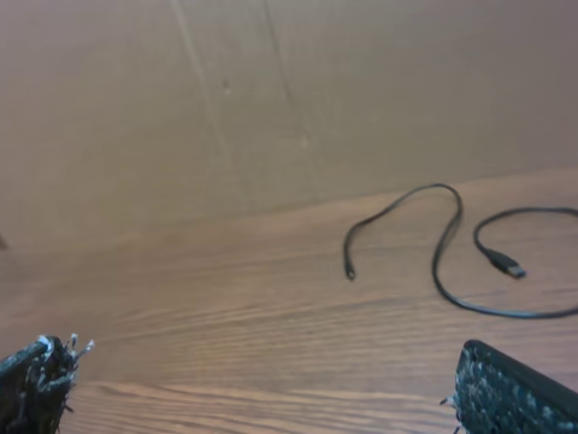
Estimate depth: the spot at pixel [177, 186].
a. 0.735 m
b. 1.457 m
a. 0.735 m
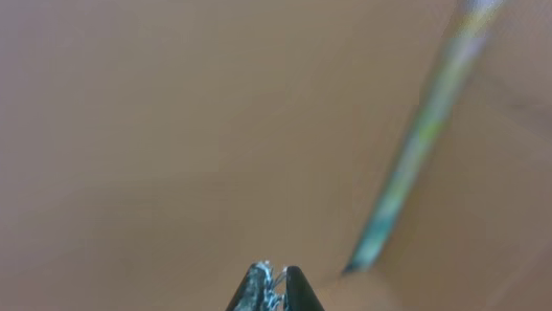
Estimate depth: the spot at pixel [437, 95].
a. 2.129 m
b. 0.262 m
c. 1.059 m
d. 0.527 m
d. 0.527 m
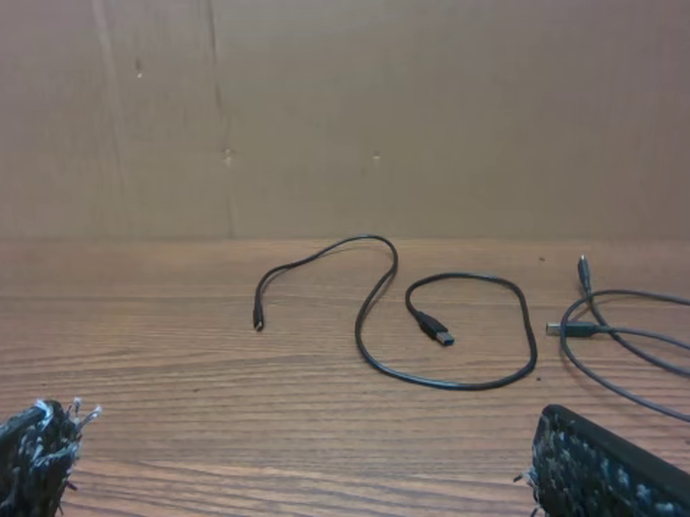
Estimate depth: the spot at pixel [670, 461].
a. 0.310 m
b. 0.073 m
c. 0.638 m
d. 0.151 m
a. 0.310 m
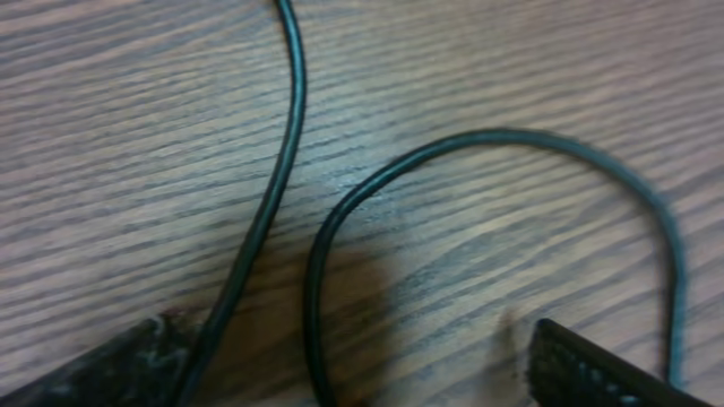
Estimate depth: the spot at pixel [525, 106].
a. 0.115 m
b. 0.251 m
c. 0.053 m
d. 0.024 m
a. 0.115 m
